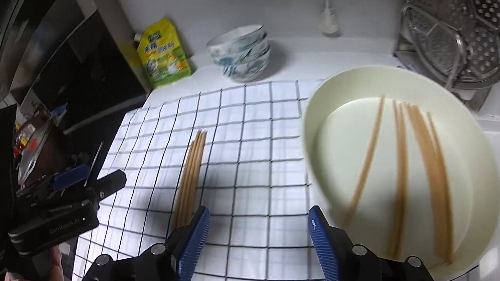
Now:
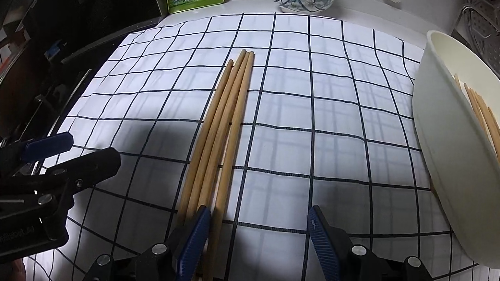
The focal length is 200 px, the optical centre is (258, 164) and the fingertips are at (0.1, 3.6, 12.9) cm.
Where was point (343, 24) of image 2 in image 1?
[272, 85]
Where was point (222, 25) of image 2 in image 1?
[187, 107]
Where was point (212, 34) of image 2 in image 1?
[180, 117]
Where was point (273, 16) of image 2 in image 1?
[220, 92]
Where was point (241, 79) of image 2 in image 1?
[196, 156]
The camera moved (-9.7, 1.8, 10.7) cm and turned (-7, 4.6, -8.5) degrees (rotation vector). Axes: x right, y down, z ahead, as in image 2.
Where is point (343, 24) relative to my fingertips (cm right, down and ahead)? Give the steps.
Same point in image 1: (272, 85)
Lens distortion: too large to triangulate
Depth ≈ 20.6 cm
Right of the camera ≈ 11.7 cm
Down from the camera ≈ -19.3 cm
From the fingertips = (right, down, depth) − fingertips = (11.7, -19.3, 20.6) − (0.1, 3.6, 12.9) = (11.6, -22.9, 7.7) cm
Between the fingers? no
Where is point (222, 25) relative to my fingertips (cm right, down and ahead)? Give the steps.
Same point in image 1: (187, 107)
Lens distortion: large, but it has little effect on this depth
With the camera's turn undone = (187, 107) rotated by (7, -4.6, 8.5) degrees = (176, 65)
Parallax in x = 176 − 222 = -46 px
Pixels from centre = 176 − 258 = -82 px
Depth = (focal length × move right − pixels from centre × move ahead) / parallax = (200 × (-9.7) − (-82) × 10.7) / (-46) = (-1940 − (-877.4)) / (-46) = -1062.6 / (-46) = 23.1 cm
Right of the camera ≈ -5.2 cm
Down from the camera ≈ -19.9 cm
From the fingertips = (right, down, depth) − fingertips = (-5.2, -19.9, 23.1) − (0.1, 3.6, 12.9) = (-5.3, -23.5, 10.2) cm
Between the fingers? no
